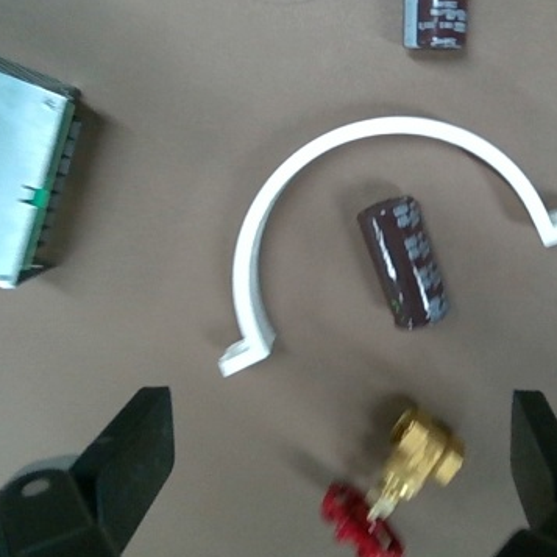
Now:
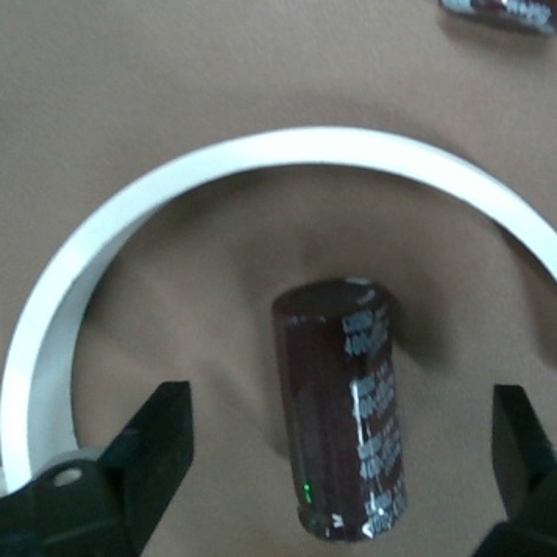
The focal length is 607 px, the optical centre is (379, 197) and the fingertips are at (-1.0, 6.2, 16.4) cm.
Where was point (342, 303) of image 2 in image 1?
[391, 203]
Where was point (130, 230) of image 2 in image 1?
[277, 196]
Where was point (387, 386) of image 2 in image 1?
[425, 244]
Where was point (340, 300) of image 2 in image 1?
[390, 203]
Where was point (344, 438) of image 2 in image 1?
[406, 269]
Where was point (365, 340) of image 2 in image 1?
[407, 219]
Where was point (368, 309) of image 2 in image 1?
[405, 203]
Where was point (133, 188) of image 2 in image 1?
[274, 174]
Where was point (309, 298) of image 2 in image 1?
[374, 207]
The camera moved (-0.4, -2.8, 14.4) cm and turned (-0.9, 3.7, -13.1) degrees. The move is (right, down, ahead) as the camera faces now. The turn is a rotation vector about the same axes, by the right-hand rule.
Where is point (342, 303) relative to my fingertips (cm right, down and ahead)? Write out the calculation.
In image 1: (391, 203)
Lens distortion: small
Without the rotation = (391, 203) rotated by (0.9, -3.7, 13.1) degrees = (352, 192)
Shift in y = 192 - 303 = -111 px
Pixels from centre = 192 - 197 = -5 px
Depth = (focal length · move down - pixels from centre · move ahead) / shift = (607 · (-2.8) - (-5) · 14.4) / (-111) = (-1699.6 - (-72)) / (-111) = -1627.6 / (-111) = 14.7 cm
Right of the camera = (x - centre x) · depth / focal length = (342 - 379) · 14.7 / 607 = -0.9 cm
Down from the camera = (y - centre y) · depth / focal length = (303 - 197) · 14.7 / 607 = 2.6 cm
From the fingertips = (right, down, depth) - fingertips = (-0.9, 2.6, 14.7) - (-1.0, 6.2, 16.4) = (0.1, -3.6, -1.7) cm
Between the fingers? no
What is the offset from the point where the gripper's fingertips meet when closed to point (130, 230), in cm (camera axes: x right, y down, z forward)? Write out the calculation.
In image 1: (277, 196)
Lens distortion: small
Without the rotation = (277, 196) rotated by (0.9, -3.7, 13.1) degrees = (241, 159)
Shift in x = 241 - 130 = 111 px
Pixels from centre = 241 - 379 = -138 px
Depth = (focal length · move right - pixels from centre · move ahead) / shift = (607 · (-0.4) - (-138) · 14.4) / 111 = (-242.8 - (-1987.2)) / 111 = 1744.4 / 111 = 15.7 cm
Right of the camera = (x - centre x) · depth / focal length = (130 - 379) · 15.7 / 607 = -6.4 cm
Down from the camera = (y - centre y) · depth / focal length = (230 - 197) · 15.7 / 607 = 0.9 cm
From the fingertips = (right, down, depth) - fingertips = (-6.4, 0.9, 15.7) - (-1.0, 6.2, 16.4) = (-5.4, -5.3, -0.7) cm
Between the fingers? no
